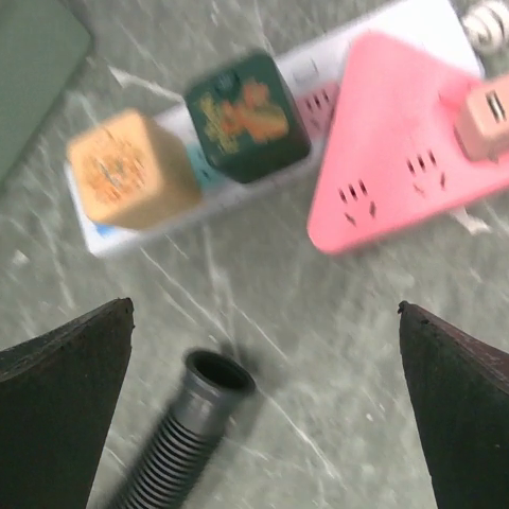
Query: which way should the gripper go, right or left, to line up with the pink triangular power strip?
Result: right
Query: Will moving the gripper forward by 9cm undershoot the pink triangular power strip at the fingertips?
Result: Yep.
